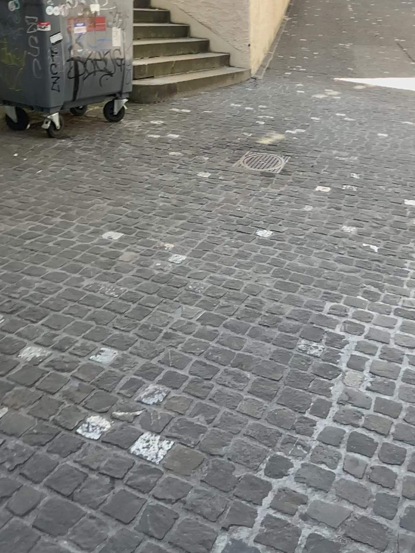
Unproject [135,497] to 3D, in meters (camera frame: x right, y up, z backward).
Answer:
(-0.19, -0.60, -1.74)

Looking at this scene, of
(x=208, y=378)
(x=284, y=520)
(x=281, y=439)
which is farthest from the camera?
(x=208, y=378)

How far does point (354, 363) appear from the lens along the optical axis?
2.33 m

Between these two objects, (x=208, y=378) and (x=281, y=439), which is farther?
(x=208, y=378)

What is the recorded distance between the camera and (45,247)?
10.3ft

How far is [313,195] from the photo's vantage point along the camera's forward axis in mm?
4044

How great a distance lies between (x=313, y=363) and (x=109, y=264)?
1151 millimetres

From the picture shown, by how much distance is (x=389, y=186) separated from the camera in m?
4.33

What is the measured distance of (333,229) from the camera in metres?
3.52

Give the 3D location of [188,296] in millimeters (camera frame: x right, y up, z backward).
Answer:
(-83, -88, -2733)

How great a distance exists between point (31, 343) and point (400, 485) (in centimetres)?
139

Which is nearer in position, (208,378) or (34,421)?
(34,421)

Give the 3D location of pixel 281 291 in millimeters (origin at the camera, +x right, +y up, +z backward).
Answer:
(337, -66, -2821)

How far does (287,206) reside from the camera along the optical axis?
3821 millimetres

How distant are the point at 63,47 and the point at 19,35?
334 mm

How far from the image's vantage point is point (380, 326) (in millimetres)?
2585

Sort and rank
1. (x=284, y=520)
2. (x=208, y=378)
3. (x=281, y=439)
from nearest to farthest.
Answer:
(x=284, y=520), (x=281, y=439), (x=208, y=378)

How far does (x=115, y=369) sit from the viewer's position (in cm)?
225

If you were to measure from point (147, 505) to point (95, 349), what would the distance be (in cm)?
77

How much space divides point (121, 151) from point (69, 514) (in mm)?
3485

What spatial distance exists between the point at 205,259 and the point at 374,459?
4.76ft

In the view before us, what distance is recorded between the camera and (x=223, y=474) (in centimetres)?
182
